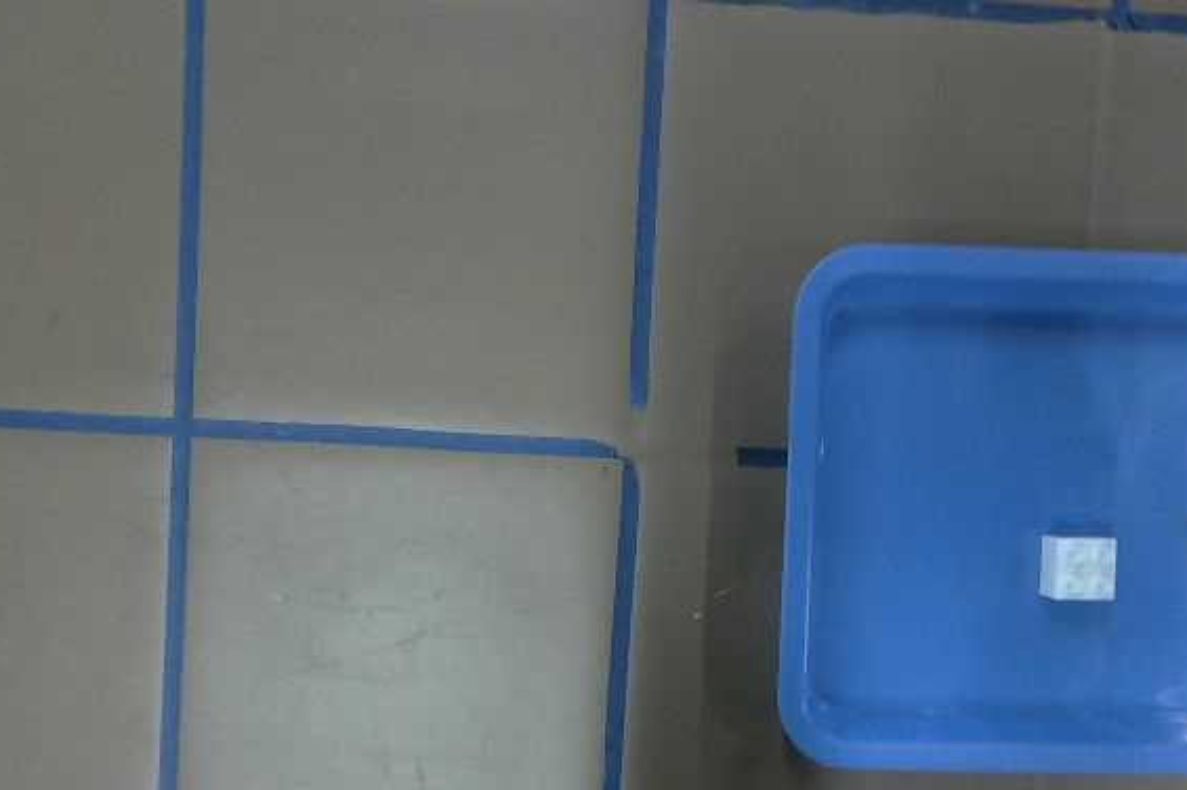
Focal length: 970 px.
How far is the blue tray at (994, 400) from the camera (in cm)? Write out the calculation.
Real span ≈ 26.9 cm
Edges: (1031, 769), (1042, 252)
Span in pixels = sqrt((1042 - 1031)^2 + (769 - 252)^2) = 517 px
Distance = focal length * real span / span in pixels = 970 * 26.9 / 517 = 50.5 cm
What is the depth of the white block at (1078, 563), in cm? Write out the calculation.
Real span ≈ 3.2 cm
Edges: (1077, 600), (1079, 539)
Span in pixels = sqrt((1079 - 1077)^2 + (600 - 539)^2) = 61 px
Distance = focal length * real span / span in pixels = 970 * 3.2 / 61 = 50.9 cm
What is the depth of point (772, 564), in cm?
53.7
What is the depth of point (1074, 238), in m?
0.530
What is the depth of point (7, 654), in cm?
53.2
